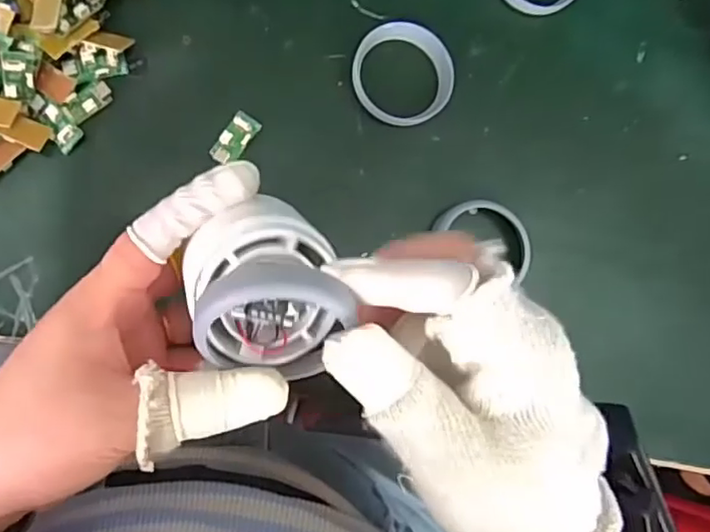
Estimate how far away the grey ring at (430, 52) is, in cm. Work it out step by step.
Endpoints: (402, 21), (402, 127)
True size ≈ 6.3 cm
Size in pixels = 127 - 21 = 106 px
Focal length ≈ 620 px
Distance = focal length · true size / size in pixels = 620 · 6.3 / 106 = 36.8 cm
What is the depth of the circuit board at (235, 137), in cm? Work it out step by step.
Endpoints: (251, 116), (216, 163)
True size ≈ 3.3 cm
Size in pixels = √((251 - 216)² + (163 - 116)²) = 59 px
Distance = focal length · true size / size in pixels = 620 · 3.3 / 59 = 34.7 cm
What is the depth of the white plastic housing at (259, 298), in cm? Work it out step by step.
Endpoints: (269, 196), (269, 368)
True size ≈ 6.4 cm
Size in pixels = 368 - 196 = 172 px
Distance = focal length · true size / size in pixels = 620 · 6.4 / 172 = 23.1 cm
